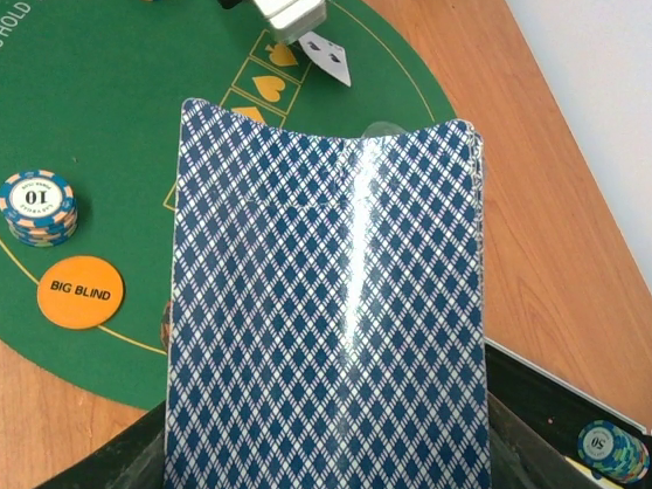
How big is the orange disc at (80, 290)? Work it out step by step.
Physical size: about 4.8 cm
Edge pixels: (80, 256), (80, 329)
Size in pixels = 329 - 256 = 73 px
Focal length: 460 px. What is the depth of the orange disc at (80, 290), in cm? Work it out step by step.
Depth = focal length * physical size / size in pixels = 460 * 4.8 / 73 = 30.2 cm
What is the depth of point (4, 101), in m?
0.326
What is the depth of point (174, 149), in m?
0.361
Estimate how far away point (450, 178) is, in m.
0.084
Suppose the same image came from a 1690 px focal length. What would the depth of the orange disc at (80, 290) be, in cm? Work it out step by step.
Depth = focal length * physical size / size in pixels = 1690 * 4.8 / 73 = 111.1 cm
